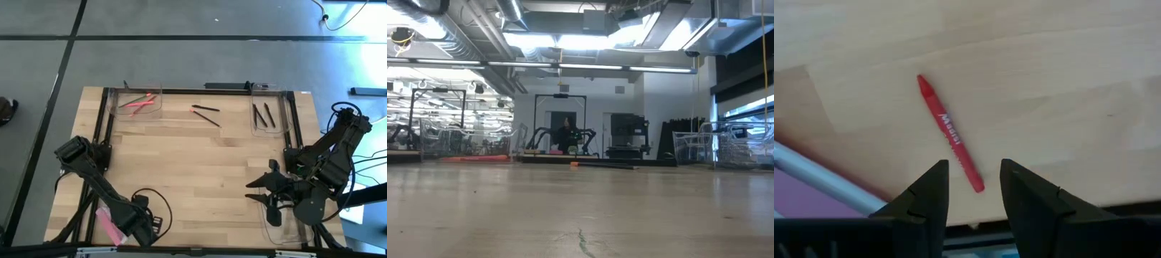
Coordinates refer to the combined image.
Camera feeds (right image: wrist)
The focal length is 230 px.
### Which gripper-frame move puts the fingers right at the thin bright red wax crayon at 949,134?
Left: 1.1 cm; up: 0.1 cm; forward: 4.6 cm

